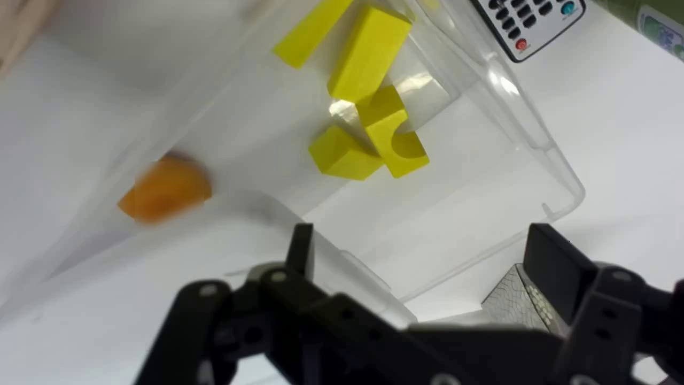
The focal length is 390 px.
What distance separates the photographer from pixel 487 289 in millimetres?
555

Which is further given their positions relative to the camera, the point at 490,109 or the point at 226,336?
the point at 490,109

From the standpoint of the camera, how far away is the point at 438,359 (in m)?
0.075

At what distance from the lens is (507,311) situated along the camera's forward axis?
0.537 meters

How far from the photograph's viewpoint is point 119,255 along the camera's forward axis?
0.182 meters

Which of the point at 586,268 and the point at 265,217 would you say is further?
the point at 265,217

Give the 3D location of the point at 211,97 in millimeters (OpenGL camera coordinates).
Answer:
(-92, 67, -271)

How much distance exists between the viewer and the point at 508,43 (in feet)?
0.842

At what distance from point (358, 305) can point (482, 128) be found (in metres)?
0.273

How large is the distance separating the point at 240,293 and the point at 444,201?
30.8 centimetres

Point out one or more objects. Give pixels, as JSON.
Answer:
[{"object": "clear container", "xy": [480, 176]}]

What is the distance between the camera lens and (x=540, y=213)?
42.5cm

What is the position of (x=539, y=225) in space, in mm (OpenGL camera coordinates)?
(76, -12, -151)

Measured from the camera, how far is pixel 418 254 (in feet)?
1.506

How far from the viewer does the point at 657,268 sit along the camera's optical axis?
583mm

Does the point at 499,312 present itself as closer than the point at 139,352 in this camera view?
No

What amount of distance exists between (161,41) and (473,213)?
1.068 feet

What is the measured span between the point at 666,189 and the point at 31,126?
597 millimetres
